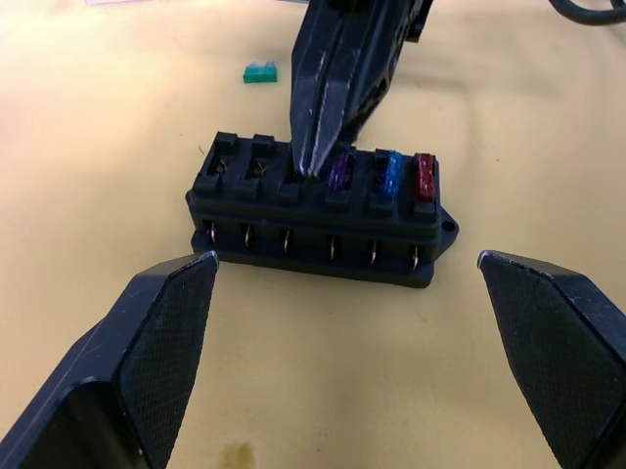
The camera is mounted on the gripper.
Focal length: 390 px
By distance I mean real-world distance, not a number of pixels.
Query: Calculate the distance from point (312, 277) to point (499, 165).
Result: 101 mm.
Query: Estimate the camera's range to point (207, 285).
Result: 94 mm.
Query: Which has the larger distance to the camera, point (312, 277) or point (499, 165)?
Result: Point (499, 165).
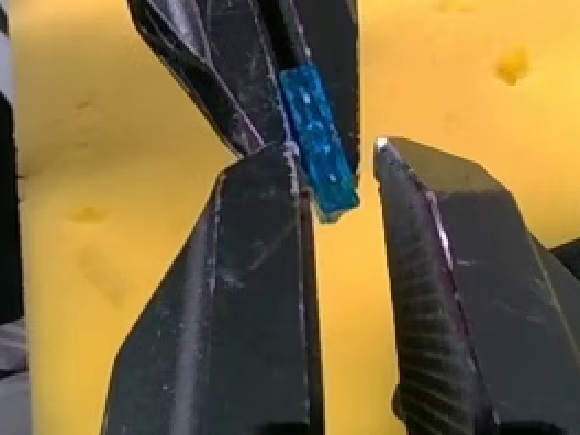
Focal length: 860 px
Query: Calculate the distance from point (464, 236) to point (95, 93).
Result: 271 mm.
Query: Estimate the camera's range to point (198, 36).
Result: 108 mm.
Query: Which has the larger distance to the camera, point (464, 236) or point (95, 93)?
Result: Point (95, 93).
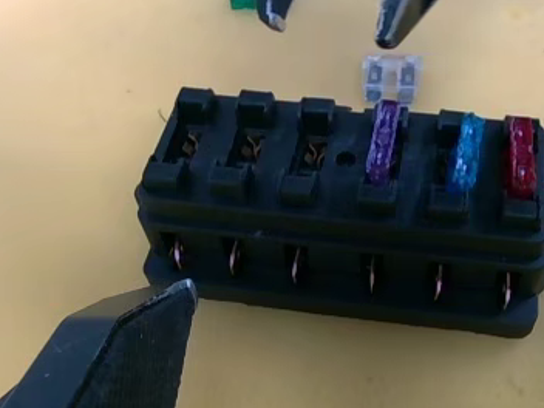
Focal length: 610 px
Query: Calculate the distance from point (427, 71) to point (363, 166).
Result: 71 mm.
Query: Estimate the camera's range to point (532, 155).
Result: 128 mm.
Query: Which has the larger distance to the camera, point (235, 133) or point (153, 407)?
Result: Point (235, 133).
